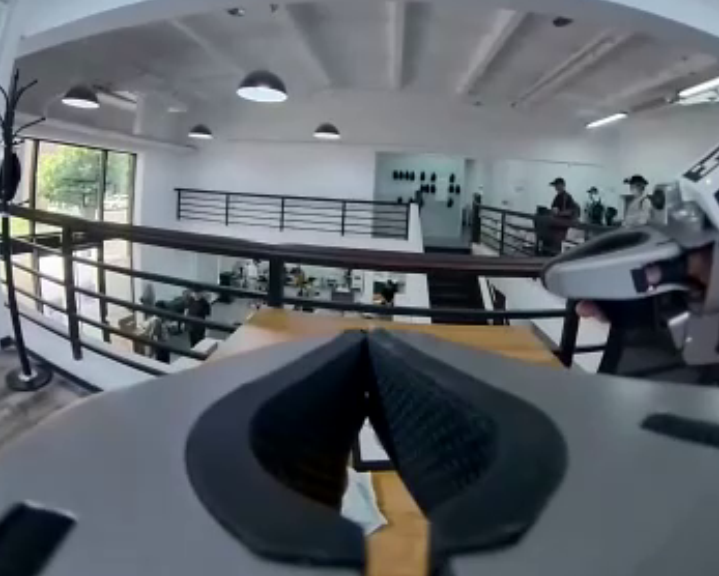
### Tell me if the spot at (x=566, y=73) is beyond 5 feet from the camera. (yes/no)
Yes.

### Determine whether the spot at (x=394, y=162) is located at a distance greater than 51 feet from the camera. (yes/no)
No.

### From this vantage point, how far off is the spot at (x=407, y=25)? In feet, please. Roughly is fine. Answer in a sentence.
The spot at (x=407, y=25) sits about 11 feet away.

### Which one's further back, the spot at (x=102, y=46) or the spot at (x=519, y=119)? Answer in a sentence.
The spot at (x=519, y=119) is the farther one.

